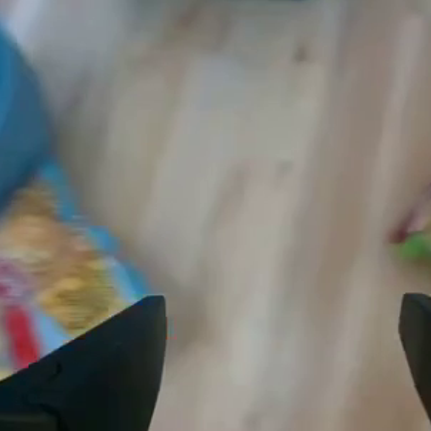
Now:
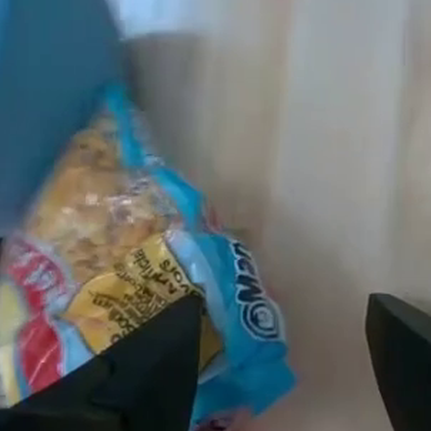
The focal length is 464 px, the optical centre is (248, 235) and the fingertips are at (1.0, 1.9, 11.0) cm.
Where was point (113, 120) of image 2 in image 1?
[51, 187]
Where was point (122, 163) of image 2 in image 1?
[61, 216]
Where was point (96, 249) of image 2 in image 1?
[49, 271]
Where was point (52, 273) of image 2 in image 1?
[15, 276]
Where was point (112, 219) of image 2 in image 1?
[61, 249]
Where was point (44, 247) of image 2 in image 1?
[6, 260]
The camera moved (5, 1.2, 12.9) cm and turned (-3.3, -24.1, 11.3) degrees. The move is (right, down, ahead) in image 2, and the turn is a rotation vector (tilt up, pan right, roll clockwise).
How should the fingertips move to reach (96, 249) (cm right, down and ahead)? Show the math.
Same point in image 1: (49, 271)
Lens distortion: small
Without the rotation = (49, 271) rotated by (3.3, 24.1, -11.3) degrees = (262, 259)
Disparity in x = 262 - 96 = 166 px
Pixels from centre = 262 - 248 = 14 px
Depth = (focal length · move right - pixels from centre · move ahead) / disparity = (464 · 5 - 14 · 12.9) / 166 = (2320 - 180.6) / 166 = 2139.4 / 166 = 12.9 cm
Right of the camera = (x - centre x) · depth / focal length = (96 - 248) · 12.9 / 464 = -4.2 cm
Down from the camera = (y - centre y) · depth / focal length = (249 - 235) · 12.9 / 464 = 0.4 cm
Offset = (right, down, depth) - fingertips = (-4.2, 0.4, 12.9) - (1.0, 1.9, 11.0) = (-5.2, -1.5, 1.9) cm
Between the fingers? no
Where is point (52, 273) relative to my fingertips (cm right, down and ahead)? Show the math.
Same point in image 1: (15, 276)
Lens distortion: small
Without the rotation = (15, 276) rotated by (3.3, 24.1, -11.3) degrees = (235, 268)
Disparity in x = 235 - 52 = 183 px
Pixels from centre = 235 - 248 = -13 px
Depth = (focal length · move right - pixels from centre · move ahead) / disparity = (464 · 5 - (-13) · 12.9) / 183 = (2320 - (-167.7)) / 183 = 2487.7 / 183 = 13.6 cm
Right of the camera = (x - centre x) · depth / focal length = (52 - 248) · 13.6 / 464 = -5.7 cm
Down from the camera = (y - centre y) · depth / focal length = (273 - 235) · 13.6 / 464 = 1.1 cm
Offset = (right, down, depth) - fingertips = (-5.7, 1.1, 13.6) - (1.0, 1.9, 11.0) = (-6.7, -0.8, 2.6) cm
Between the fingers? no
